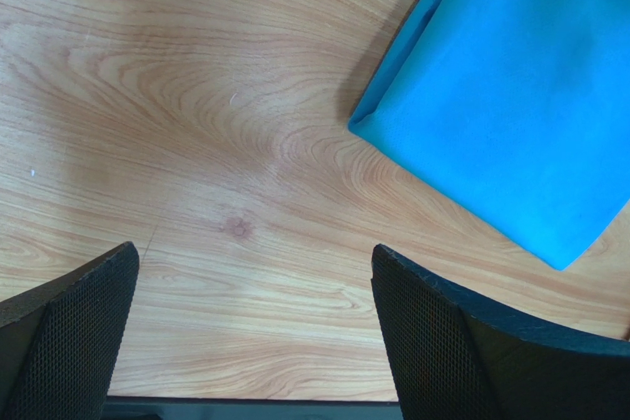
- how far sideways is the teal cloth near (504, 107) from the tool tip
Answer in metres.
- Something like 0.130 m right.
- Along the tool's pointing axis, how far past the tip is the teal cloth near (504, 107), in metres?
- The teal cloth near (504, 107): 0.092 m.
